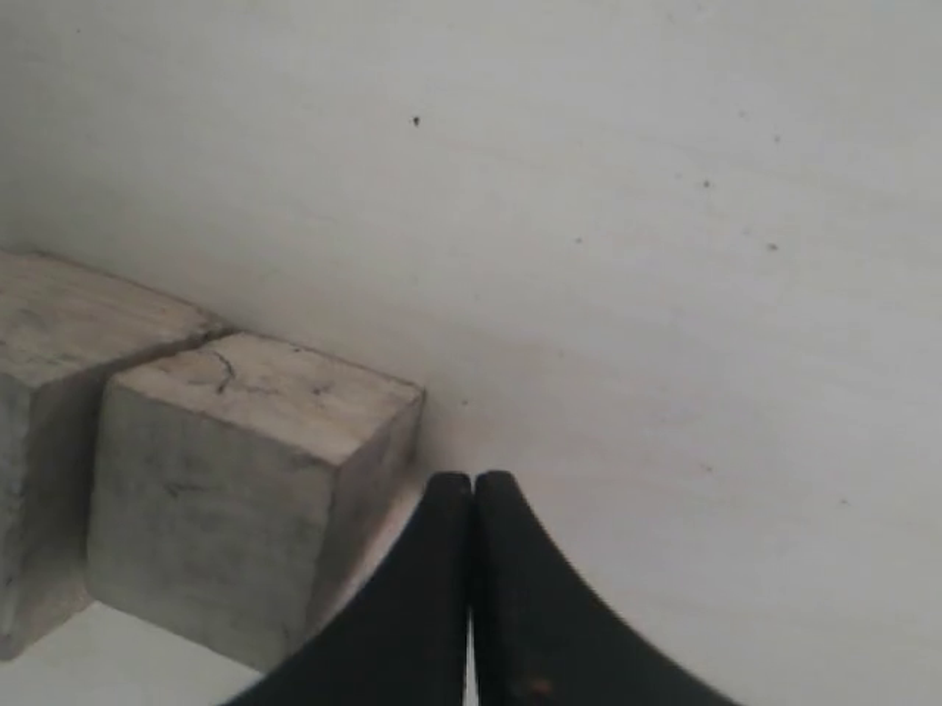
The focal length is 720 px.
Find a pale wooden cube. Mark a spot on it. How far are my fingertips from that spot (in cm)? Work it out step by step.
Where the fingertips would meet: pixel (466, 518), depth: about 12.0 cm
Pale wooden cube: pixel (253, 455), depth: about 10.7 cm
Forward = object depth - fingertip depth = 10.7 - 12.0 = -1.3 cm
Right of the fingertips: about -3.1 cm
Down from the fingertips: about -1.3 cm
Straight-line distance = sqrt(forward^2 + right^2 + down^2) = sqrt((-1.3)^2 + (-3.1)^2 + (-1.3)^2) = 3.6 cm
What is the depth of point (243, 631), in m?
0.114
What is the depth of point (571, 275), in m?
0.130
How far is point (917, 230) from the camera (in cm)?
11.4
